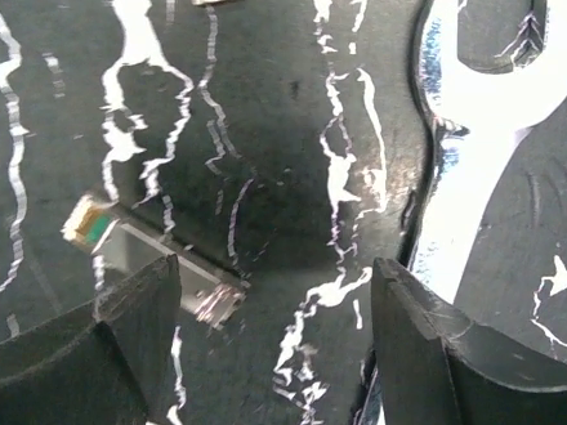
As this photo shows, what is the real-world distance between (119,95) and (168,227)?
0.04 m

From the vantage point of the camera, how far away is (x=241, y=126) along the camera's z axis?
0.538 ft

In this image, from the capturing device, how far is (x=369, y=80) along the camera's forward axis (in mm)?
161

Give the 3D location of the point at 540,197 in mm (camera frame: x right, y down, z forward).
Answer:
(83, -5, 176)

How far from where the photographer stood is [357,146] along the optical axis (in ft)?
0.55

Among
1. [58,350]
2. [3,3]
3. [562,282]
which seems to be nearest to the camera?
[58,350]

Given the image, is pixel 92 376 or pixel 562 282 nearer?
pixel 92 376

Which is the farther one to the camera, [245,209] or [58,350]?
[245,209]

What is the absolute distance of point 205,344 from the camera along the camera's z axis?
7.47 inches

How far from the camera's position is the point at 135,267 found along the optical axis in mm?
178

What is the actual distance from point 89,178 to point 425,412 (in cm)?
12.2

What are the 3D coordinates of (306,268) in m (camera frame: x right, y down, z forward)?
(0.007, 0.018, 0.181)

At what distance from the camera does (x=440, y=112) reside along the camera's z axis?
157 mm

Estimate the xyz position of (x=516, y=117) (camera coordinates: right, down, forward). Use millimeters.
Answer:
(67, -27, 158)

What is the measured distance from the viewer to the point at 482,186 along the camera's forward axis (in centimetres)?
16.7

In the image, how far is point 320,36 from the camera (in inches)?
6.13

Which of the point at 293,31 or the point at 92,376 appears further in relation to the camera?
the point at 293,31

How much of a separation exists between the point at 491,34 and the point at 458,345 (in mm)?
108

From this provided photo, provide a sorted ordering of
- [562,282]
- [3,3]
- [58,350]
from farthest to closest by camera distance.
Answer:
[562,282] → [3,3] → [58,350]

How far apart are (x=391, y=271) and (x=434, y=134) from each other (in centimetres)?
5.3

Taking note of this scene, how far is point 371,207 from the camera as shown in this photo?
17.5 cm

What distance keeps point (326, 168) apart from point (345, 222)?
19mm

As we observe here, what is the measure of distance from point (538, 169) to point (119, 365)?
138 mm
